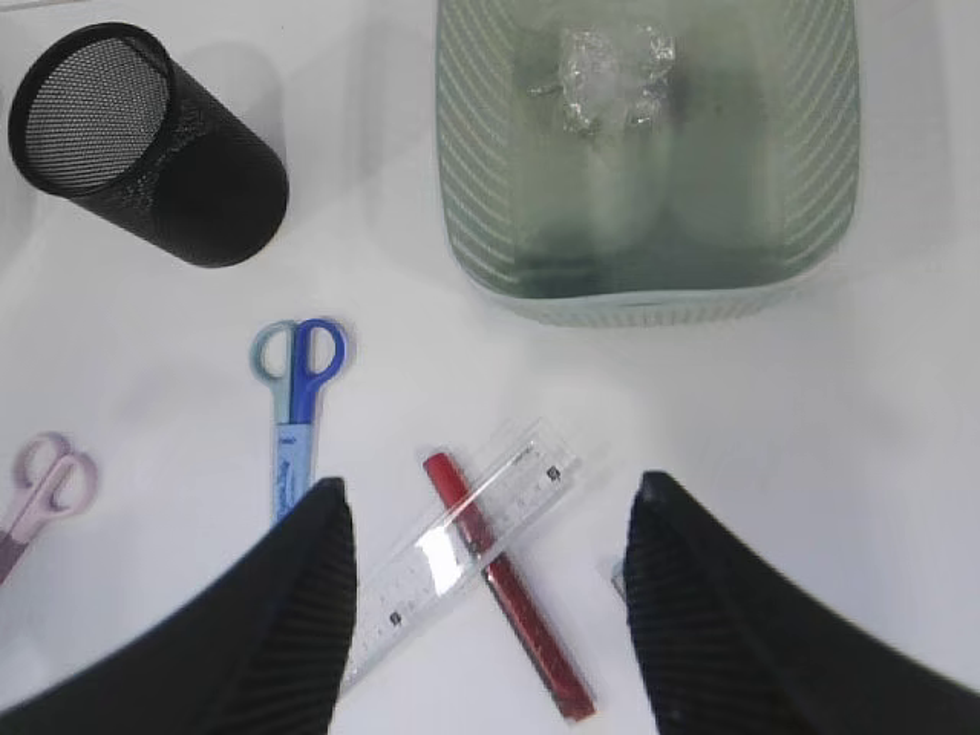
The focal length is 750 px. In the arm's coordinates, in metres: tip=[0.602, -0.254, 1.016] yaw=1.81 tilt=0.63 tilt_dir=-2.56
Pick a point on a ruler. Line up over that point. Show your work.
Ruler: pixel (461, 559)
Spot straight below the gripper: (597, 474)
Gap right in the image ~ -0.060 m
Gap up in the image ~ -0.037 m
Image right, in the arm's axes = (cos(yaw), sin(yaw)) = (cos(1.81), sin(1.81)) = (-0.237, 0.972)
Image up, in the arm's axes = (-sin(yaw), cos(yaw)) = (-0.972, -0.237)
Move = gap right * image right + gap up * image up = -0.060 * (-0.237, 0.972) + (-0.037) * (-0.972, -0.237) = (0.050, -0.050) m
New position = tip + move = (0.602, -0.254) + (0.050, -0.050) = (0.652, -0.304) m
Length of the move = sqrt(0.050**2 + (-0.050)**2) = 0.071 m
Already lined up (within 0.02 m)? 0.071 >= 0.02, so no
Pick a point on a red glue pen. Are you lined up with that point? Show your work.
Red glue pen: pixel (513, 614)
Spot straight below the gripper: (597, 474)
Gap right in the image ~ -0.036 m
Gap up in the image ~ -0.059 m
Image right, in the arm's axes = (cos(yaw), sin(yaw)) = (cos(1.81), sin(1.81)) = (-0.237, 0.972)
Image up, in the arm's axes = (-sin(yaw), cos(yaw)) = (-0.972, -0.237)
Move = gap right * image right + gap up * image up = -0.036 * (-0.237, 0.972) + (-0.059) * (-0.972, -0.237) = (0.066, -0.021) m
New position = tip + move = (0.602, -0.254) + (0.066, -0.021) = (0.668, -0.275) m
Length of the move = sqrt(0.066**2 + (-0.021)**2) = 0.069 m
Lined up (within 0.02 m)? 0.069 >= 0.02, so no
